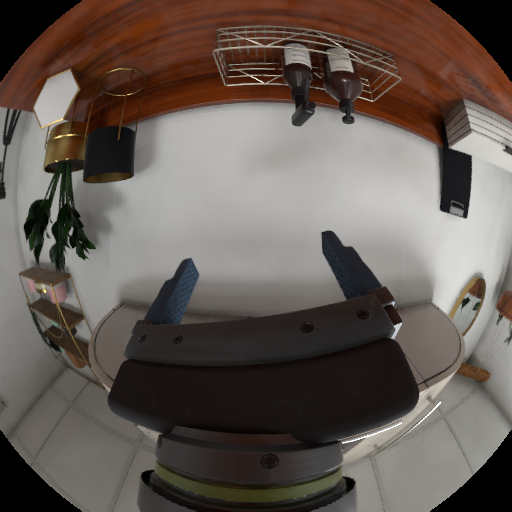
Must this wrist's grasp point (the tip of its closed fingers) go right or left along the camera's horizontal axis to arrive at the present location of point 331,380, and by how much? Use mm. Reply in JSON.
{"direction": "right", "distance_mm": 21}

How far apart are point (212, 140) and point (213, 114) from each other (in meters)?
0.07

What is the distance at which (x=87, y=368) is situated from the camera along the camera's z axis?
72.4 centimetres

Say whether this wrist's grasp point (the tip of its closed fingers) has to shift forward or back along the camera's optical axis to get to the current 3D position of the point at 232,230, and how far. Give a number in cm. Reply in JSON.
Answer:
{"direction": "forward", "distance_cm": 28.8}

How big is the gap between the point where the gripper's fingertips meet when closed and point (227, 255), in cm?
31.4

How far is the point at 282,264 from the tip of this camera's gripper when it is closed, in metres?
0.31

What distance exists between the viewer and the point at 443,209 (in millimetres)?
382

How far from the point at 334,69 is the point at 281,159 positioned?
243 millimetres

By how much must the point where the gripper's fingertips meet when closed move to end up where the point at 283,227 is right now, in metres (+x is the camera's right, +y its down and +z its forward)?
(0.065, -0.067, 0.281)

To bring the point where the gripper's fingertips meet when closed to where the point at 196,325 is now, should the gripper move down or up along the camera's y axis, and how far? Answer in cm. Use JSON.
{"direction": "down", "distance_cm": 3.0}

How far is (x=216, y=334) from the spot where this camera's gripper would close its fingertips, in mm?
96

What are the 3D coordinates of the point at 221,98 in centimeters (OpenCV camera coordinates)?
(-8.3, -37.8, 33.0)

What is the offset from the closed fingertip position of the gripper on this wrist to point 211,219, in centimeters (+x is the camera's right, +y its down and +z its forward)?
(-10.8, -8.7, 28.2)

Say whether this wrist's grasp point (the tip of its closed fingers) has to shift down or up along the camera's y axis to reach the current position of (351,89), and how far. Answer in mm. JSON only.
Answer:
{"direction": "up", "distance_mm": 299}

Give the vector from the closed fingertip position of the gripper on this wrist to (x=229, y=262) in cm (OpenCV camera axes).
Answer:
(-6.7, 1.7, 31.0)

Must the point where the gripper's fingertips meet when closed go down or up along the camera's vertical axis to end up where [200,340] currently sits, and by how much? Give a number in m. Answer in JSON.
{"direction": "down", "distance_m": 0.033}

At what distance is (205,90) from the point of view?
12.67 inches

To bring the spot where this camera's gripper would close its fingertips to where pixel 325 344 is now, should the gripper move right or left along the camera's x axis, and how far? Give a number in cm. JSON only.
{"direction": "right", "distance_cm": 2.2}

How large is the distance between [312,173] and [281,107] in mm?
188

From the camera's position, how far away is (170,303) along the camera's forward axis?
0.365 ft
